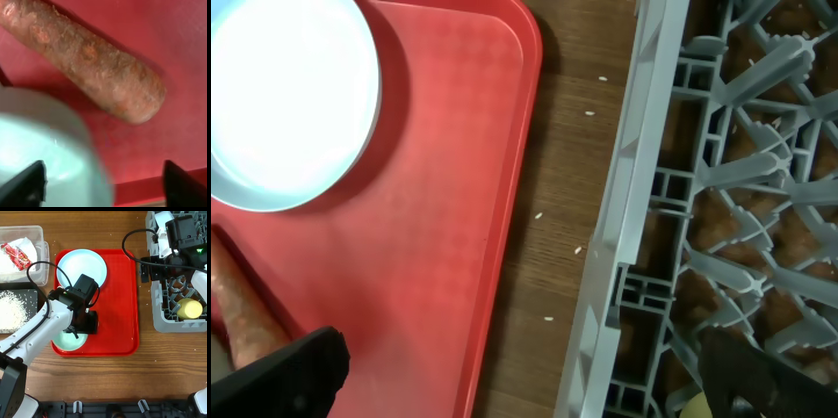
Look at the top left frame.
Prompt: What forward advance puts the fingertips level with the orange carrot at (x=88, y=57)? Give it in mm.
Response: 28 millimetres

